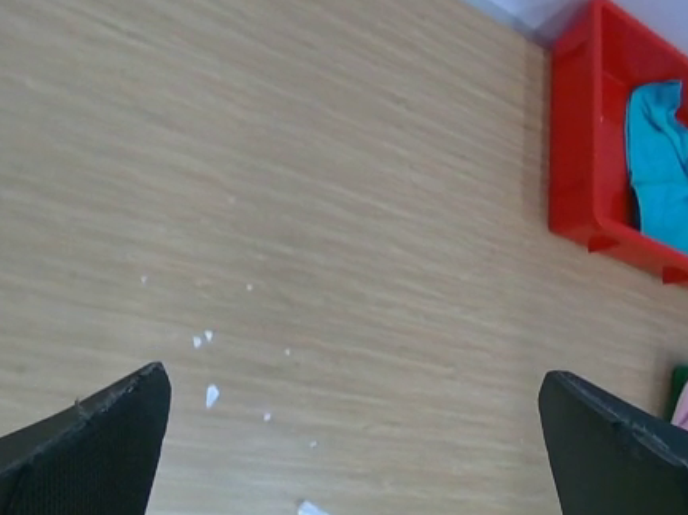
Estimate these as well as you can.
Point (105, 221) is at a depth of 455 millimeters.
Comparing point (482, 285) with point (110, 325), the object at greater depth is point (482, 285).
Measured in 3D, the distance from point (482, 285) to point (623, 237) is 160 millimeters.
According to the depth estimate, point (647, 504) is 90 millimeters from the camera.
